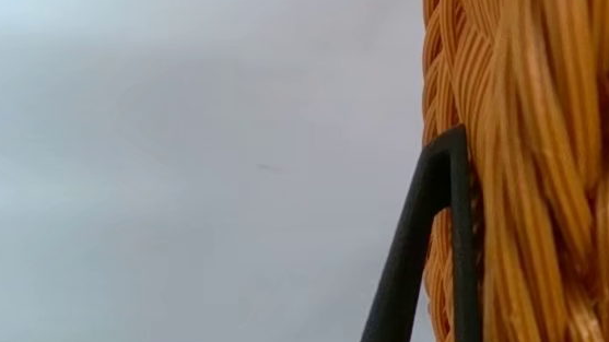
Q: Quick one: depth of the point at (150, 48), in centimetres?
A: 24.4 centimetres
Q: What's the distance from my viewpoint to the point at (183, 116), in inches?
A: 10.0 inches
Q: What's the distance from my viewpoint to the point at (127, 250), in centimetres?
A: 25.8 centimetres
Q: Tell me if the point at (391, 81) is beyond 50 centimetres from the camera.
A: No
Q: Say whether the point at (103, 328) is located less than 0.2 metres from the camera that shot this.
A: No
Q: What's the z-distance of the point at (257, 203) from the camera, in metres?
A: 0.272 metres
